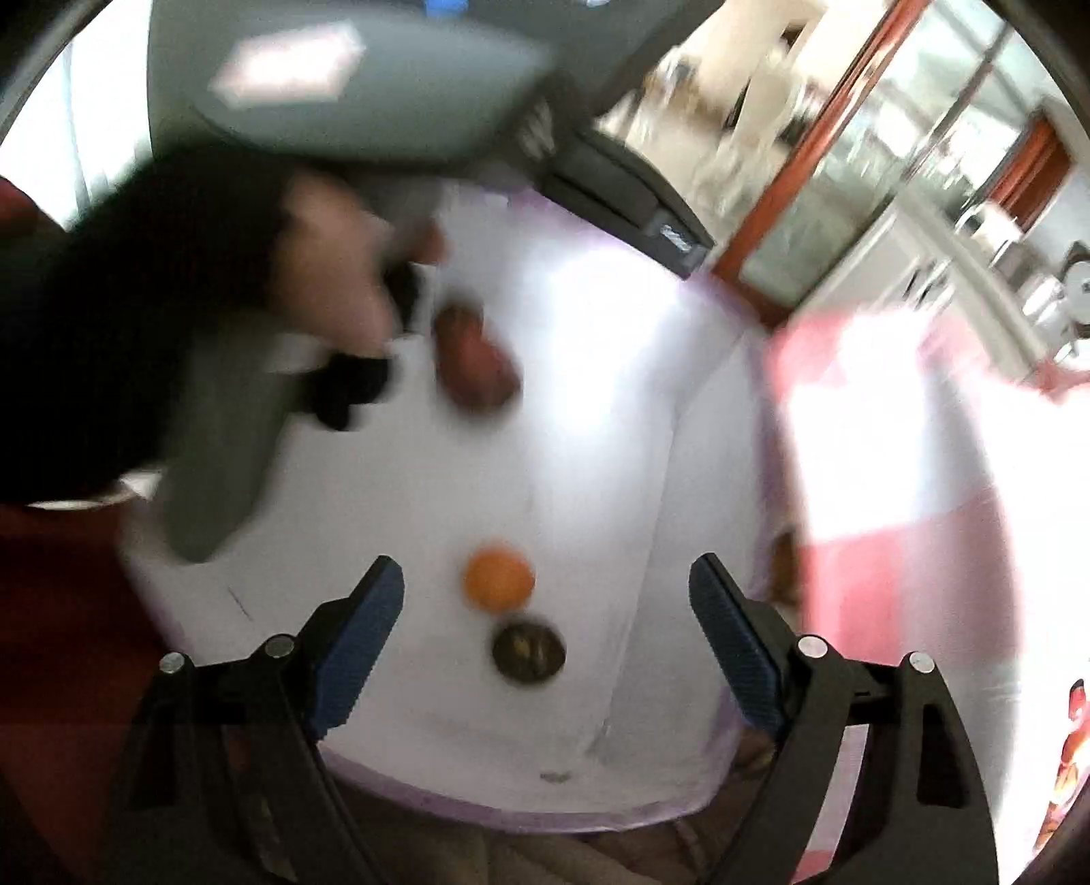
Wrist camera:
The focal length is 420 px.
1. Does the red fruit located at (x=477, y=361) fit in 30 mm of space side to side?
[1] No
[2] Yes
1
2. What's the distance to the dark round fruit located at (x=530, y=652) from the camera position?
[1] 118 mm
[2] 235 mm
2
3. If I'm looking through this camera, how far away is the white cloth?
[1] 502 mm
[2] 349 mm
2
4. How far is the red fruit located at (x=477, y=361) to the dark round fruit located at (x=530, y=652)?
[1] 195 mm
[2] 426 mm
1
